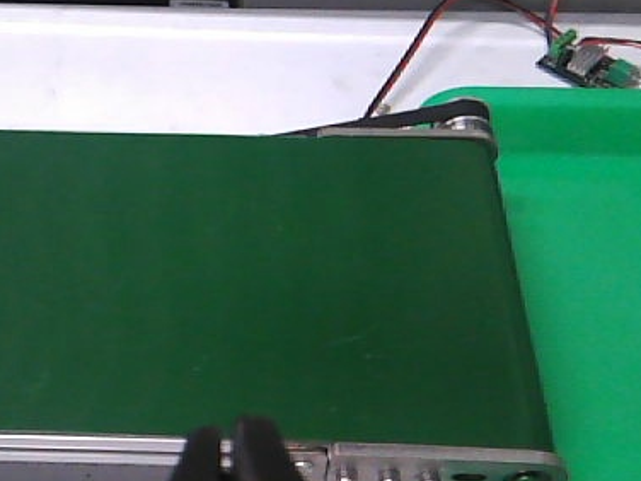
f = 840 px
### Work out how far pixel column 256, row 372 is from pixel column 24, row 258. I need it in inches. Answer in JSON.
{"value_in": 4.1}

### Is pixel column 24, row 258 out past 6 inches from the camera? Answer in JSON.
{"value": true}

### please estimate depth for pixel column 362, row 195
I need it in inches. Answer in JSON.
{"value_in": 14.2}

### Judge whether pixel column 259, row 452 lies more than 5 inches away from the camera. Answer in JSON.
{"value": false}

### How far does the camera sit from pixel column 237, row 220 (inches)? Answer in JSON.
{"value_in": 13.6}

